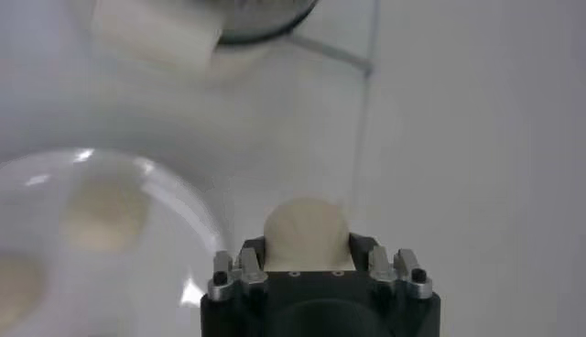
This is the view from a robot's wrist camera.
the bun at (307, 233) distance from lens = 23 cm
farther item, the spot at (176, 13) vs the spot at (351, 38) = the spot at (351, 38)
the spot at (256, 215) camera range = 43 cm
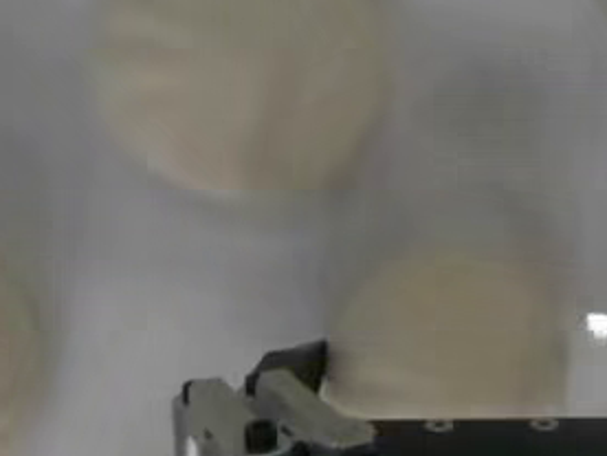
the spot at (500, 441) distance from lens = 15 cm
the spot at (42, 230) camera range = 25 cm
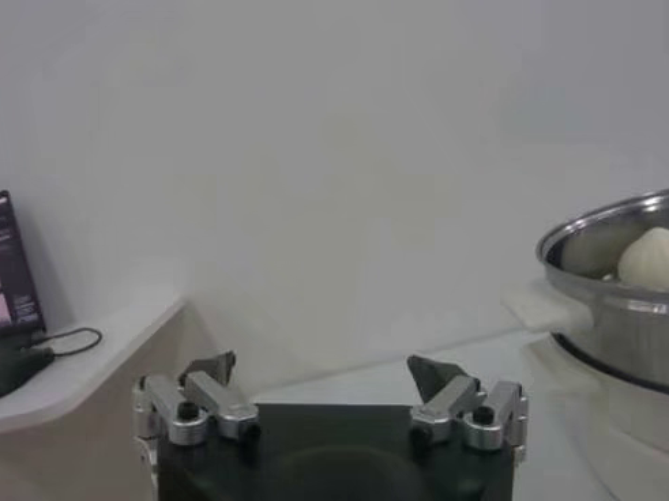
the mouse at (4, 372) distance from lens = 51 cm
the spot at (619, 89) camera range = 66 cm
